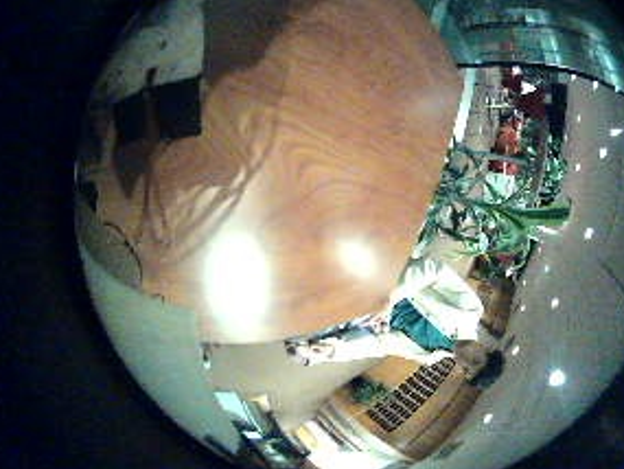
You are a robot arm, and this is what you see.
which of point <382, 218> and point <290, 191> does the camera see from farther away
Point <382, 218>
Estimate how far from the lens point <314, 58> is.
~4.1 in
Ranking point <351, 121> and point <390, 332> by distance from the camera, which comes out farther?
Point <390, 332>
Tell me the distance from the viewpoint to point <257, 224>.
~6.7 in
